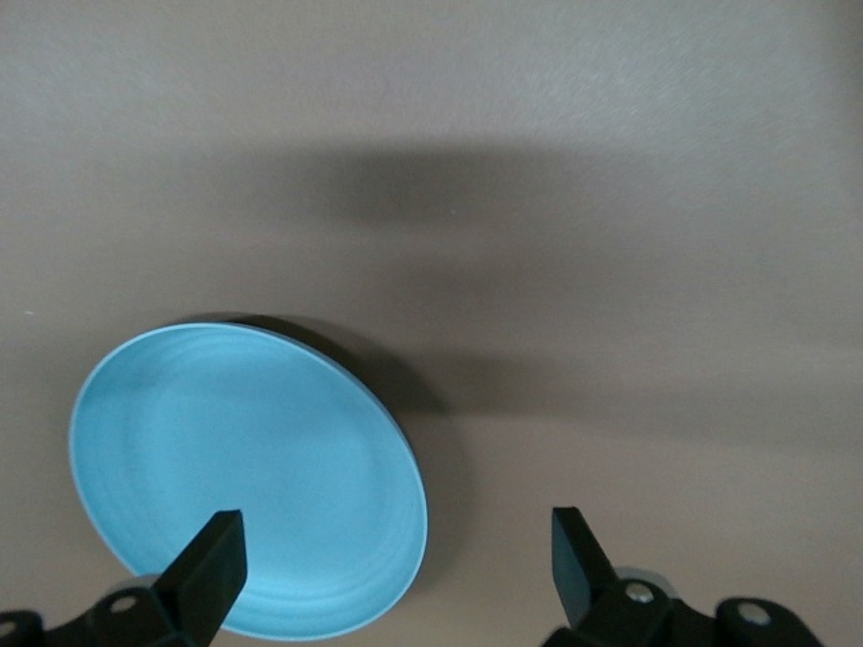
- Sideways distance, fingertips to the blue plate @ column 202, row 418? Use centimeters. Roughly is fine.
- Probably 12 centimetres to the left.
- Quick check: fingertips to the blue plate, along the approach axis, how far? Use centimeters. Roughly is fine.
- Something like 13 centimetres.
